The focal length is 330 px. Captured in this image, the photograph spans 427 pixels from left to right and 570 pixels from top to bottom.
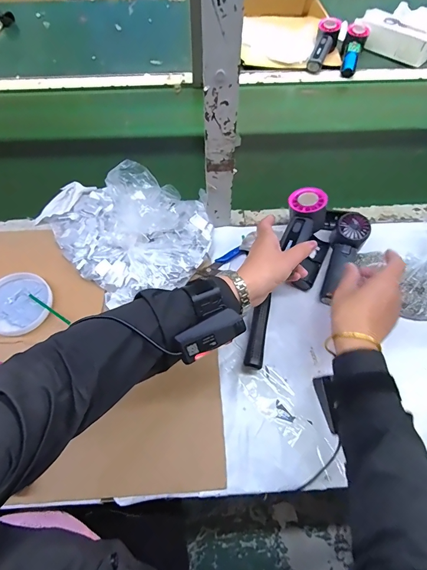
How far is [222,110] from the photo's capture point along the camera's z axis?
1.327 ft

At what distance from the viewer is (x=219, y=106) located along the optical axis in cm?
39.8

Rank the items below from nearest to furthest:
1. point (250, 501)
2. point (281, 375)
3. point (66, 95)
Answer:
point (281, 375) → point (66, 95) → point (250, 501)

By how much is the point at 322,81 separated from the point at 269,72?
0.444ft

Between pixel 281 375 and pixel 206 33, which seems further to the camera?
pixel 281 375

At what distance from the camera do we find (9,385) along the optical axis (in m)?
0.248

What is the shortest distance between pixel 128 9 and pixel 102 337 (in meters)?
1.115

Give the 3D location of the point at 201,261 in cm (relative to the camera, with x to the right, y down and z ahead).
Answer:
(-1.9, -3.8, 54.5)

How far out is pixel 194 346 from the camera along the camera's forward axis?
33.2 centimetres

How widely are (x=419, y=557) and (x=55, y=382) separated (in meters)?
0.312

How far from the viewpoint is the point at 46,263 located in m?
0.568

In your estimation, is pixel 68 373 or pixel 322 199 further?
pixel 322 199

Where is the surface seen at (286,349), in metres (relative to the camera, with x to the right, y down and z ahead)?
(0.109, 0.096, 0.496)

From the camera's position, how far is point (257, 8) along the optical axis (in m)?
0.955

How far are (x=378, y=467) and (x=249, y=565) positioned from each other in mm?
921

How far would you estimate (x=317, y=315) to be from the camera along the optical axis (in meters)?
0.524

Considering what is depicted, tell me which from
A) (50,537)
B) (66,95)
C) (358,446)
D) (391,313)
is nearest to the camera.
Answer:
(50,537)

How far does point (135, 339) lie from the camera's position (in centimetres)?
32.3

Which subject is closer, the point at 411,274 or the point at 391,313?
the point at 391,313

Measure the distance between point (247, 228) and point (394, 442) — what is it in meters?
0.399

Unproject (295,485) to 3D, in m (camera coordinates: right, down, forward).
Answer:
(0.101, 0.249, 0.414)

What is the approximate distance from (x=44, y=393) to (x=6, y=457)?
0.048m

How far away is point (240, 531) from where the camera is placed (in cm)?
99.0
